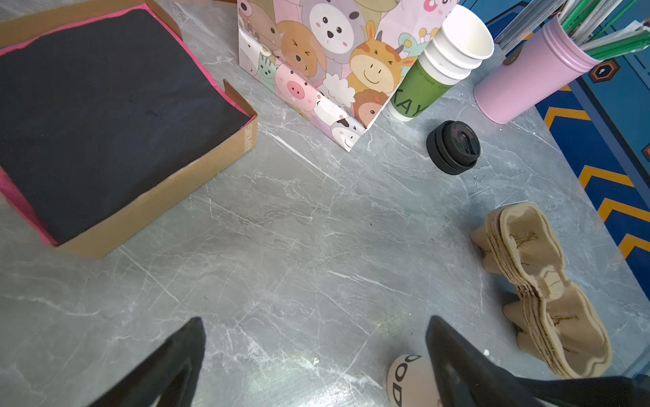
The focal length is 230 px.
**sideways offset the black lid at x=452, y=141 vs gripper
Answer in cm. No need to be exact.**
22 centimeters right

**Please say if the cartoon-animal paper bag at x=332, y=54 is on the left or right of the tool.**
right

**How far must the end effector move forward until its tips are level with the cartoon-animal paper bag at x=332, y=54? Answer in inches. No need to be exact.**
9 inches

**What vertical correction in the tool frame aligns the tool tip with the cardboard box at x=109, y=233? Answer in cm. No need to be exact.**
3 centimeters down

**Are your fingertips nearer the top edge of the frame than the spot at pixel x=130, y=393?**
yes

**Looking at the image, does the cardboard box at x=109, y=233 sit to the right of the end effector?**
no

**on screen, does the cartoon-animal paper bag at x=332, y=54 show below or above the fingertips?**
above

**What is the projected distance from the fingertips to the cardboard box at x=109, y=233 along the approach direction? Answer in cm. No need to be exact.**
11 centimeters

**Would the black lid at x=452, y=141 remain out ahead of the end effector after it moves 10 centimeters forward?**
yes

